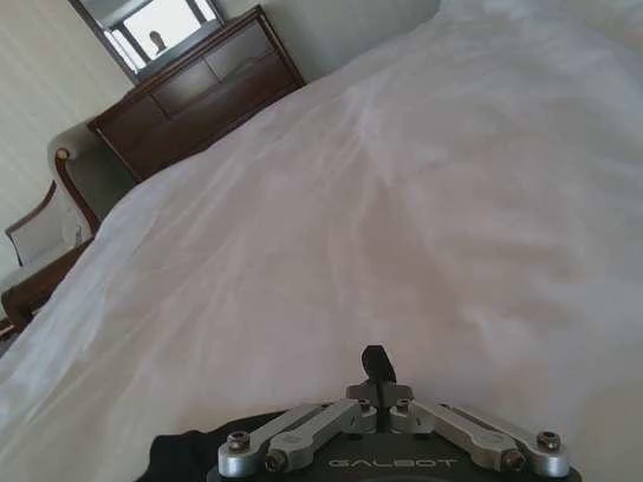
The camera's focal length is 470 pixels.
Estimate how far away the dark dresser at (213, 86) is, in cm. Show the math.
True size ≈ 112.2 cm
Endpoints: (114, 151), (281, 43)
Size in pixels = √((281 − 114)² + (151 − 43)²) = 199 px
Distance from the camera = focal length × true size / size in pixels = 470 × 112.2 / 199 = 265.0 cm
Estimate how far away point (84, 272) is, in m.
0.881
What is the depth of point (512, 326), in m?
0.244
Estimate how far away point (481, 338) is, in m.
0.249
